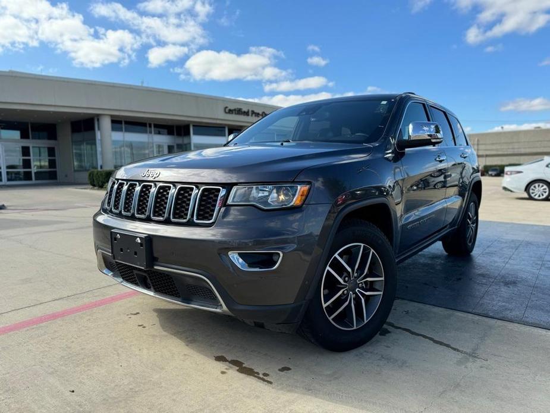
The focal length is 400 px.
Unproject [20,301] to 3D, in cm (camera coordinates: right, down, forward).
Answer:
(-239, 89, 374)

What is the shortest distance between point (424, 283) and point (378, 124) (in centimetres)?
191

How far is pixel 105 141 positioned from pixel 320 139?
2430cm

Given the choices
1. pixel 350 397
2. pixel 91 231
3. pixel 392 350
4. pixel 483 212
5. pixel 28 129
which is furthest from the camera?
pixel 28 129

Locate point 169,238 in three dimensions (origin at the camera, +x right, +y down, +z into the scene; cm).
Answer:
(-64, 19, 243)

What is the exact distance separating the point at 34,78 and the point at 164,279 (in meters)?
24.6

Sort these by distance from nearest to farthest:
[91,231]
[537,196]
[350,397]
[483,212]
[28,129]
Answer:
[350,397] → [91,231] → [483,212] → [537,196] → [28,129]

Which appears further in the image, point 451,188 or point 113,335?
point 451,188

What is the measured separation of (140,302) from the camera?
3.72 m

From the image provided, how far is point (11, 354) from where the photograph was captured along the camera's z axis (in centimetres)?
273

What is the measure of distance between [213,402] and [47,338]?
1.58 meters

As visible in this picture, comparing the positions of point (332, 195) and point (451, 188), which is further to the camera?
point (451, 188)

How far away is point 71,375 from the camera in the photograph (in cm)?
248

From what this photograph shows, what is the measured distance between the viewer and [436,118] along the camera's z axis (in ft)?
14.9

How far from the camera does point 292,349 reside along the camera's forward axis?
2828 mm

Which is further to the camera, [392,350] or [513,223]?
[513,223]

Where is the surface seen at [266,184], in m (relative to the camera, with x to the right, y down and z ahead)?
(-0.05, -0.13, 2.36)

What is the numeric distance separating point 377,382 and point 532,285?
2766 mm

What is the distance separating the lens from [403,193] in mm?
3291

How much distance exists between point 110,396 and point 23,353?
94 cm

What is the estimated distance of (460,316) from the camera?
3.37m

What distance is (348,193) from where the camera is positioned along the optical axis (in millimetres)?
2607

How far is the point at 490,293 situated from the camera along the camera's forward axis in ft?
13.0
